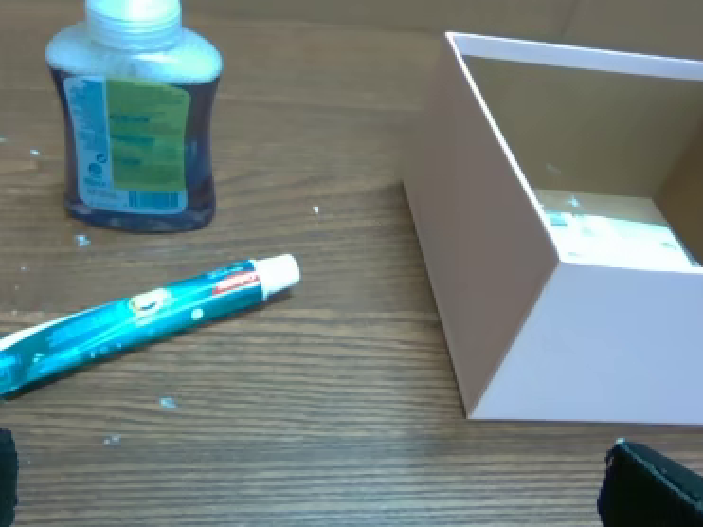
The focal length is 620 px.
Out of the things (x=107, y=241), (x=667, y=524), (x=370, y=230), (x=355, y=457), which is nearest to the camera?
(x=667, y=524)

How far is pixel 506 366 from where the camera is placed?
25.8 cm

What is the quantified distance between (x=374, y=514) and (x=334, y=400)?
0.174 feet

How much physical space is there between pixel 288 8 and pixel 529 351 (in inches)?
17.61

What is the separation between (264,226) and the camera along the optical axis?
0.358 metres

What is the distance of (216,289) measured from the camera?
0.950 ft

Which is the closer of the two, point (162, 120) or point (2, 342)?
point (2, 342)

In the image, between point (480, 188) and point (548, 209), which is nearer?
point (480, 188)

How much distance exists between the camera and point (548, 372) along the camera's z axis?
0.866ft

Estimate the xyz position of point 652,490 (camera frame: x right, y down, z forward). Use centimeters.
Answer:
(4.0, 3.0, 8.5)

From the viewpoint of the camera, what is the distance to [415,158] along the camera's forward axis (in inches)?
15.19

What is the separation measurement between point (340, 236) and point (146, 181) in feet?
0.378

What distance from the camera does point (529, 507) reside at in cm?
26.2

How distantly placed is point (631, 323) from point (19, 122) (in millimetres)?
374

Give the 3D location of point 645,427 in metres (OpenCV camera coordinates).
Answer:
(0.139, 0.078, 0.304)

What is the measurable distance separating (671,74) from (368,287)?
0.745ft

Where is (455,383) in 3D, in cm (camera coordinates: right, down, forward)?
(4.9, 5.8, 30.1)

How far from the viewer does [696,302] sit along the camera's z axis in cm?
23.9

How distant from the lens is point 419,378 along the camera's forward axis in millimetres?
300

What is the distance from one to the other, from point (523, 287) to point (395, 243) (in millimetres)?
136

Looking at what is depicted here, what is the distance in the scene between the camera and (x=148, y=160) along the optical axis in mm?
302

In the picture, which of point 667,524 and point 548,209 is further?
point 548,209

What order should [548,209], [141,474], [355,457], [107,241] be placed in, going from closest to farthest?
[141,474] → [355,457] → [107,241] → [548,209]
